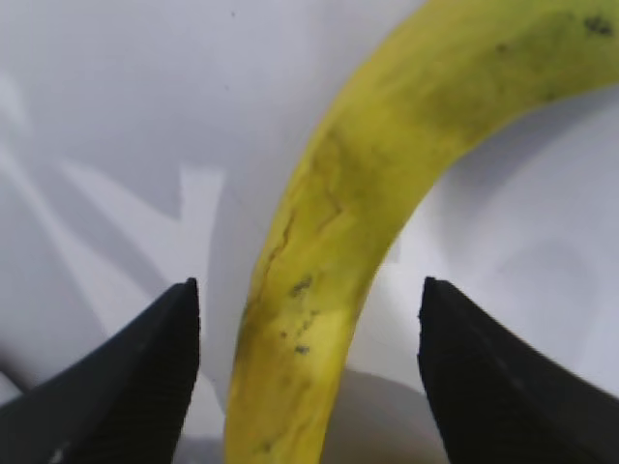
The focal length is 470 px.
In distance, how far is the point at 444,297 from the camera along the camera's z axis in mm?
105

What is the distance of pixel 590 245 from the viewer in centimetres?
13.4

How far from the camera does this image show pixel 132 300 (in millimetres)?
174

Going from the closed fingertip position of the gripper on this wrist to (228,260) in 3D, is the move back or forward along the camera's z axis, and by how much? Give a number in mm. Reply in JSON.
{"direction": "forward", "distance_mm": 40}

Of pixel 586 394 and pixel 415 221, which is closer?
pixel 586 394

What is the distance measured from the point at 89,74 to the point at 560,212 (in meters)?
0.147

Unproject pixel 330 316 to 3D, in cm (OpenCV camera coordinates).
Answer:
(0.5, 2.5, 11.7)

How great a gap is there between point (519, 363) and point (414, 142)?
50 millimetres

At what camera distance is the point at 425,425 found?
164mm

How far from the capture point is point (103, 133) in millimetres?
156

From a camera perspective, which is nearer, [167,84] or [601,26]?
[601,26]

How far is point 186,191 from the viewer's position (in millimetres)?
156

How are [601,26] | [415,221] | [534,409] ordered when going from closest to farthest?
[534,409] → [601,26] → [415,221]

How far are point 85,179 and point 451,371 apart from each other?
0.132 metres

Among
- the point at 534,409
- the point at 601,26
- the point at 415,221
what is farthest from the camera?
the point at 415,221

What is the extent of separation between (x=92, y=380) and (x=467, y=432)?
68 millimetres

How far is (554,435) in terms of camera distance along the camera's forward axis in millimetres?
61

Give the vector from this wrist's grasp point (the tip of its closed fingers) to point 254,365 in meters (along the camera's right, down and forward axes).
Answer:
(-0.014, 0.014, 0.003)

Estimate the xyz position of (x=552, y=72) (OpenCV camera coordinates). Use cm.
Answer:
(4.9, -2.9, 9.7)

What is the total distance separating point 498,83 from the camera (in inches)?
3.94

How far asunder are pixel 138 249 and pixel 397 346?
0.311 feet

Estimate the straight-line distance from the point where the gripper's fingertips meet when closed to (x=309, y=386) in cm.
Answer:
1.9

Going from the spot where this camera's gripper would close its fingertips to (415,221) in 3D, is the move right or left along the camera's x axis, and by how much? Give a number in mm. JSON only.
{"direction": "right", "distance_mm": 32}

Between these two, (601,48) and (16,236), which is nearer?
(601,48)

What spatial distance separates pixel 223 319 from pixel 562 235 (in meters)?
0.112

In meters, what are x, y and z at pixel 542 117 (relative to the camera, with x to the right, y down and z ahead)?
(0.061, -0.026, 0.127)

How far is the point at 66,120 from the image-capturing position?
6.21 inches
